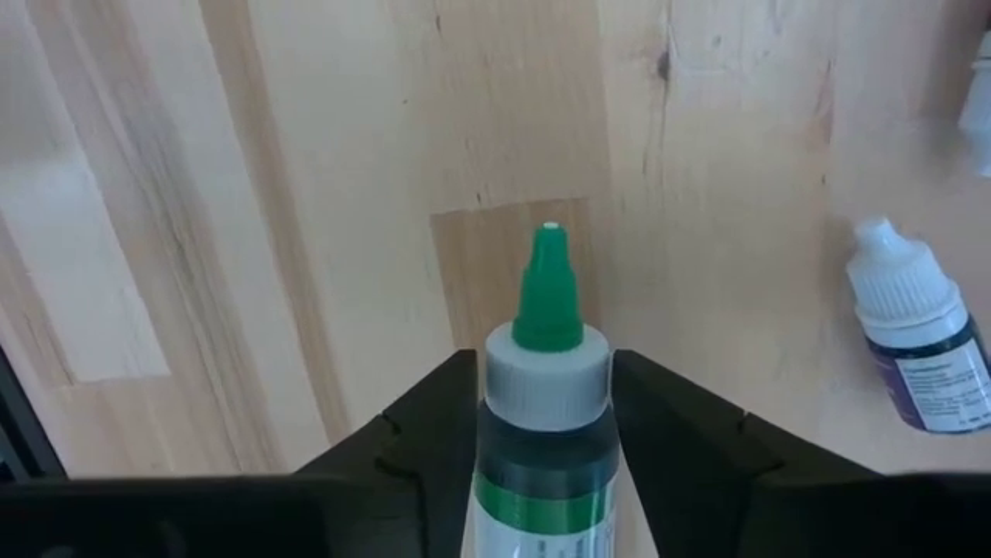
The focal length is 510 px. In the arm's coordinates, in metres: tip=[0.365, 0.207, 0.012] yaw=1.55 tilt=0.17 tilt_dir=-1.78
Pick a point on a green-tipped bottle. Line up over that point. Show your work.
Green-tipped bottle: at (545, 386)
Spot straight below the gripper: (546, 367)
Error right in the picture ~ 0.001 m
Error up in the picture ~ 0.002 m
Picture right, in the arm's axes = (cos(yaw), sin(yaw)) = (cos(1.55), sin(1.55)) = (0.021, 1.000)
Picture up, in the arm's axes = (-sin(yaw), cos(yaw)) = (-1.000, 0.021)
Move = error right * picture right + error up * picture up = 0.001 * (0.021, 1.000) + 0.002 * (-1.000, 0.021) = (-0.002, 0.001) m
New position = tip + move = (0.365, 0.207) + (-0.002, 0.001) = (0.363, 0.208) m
Distance to move = sqrt((-0.002)**2 + 0.001**2) = 0.002 m
Lined up already (within 0.02 m)? 0.002 < 0.02, so yes
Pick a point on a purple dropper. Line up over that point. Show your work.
Purple dropper: at (917, 335)
Spot straight below the gripper: (546, 367)
Error right in the picture ~ 0.075 m
Error up in the picture ~ 0.010 m
Picture right, in the arm's axes = (cos(yaw), sin(yaw)) = (cos(1.55), sin(1.55)) = (0.021, 1.000)
Picture up, in the arm's axes = (-sin(yaw), cos(yaw)) = (-1.000, 0.021)
Move = error right * picture right + error up * picture up = 0.075 * (0.021, 1.000) + 0.010 * (-1.000, 0.021) = (-0.008, 0.075) m
New position = tip + move = (0.365, 0.207) + (-0.008, 0.075) = (0.357, 0.282) m
Distance to move = sqrt((-0.008)**2 + 0.075**2) = 0.075 m
Lined up already (within 0.02 m)? 0.075 >= 0.02, so no
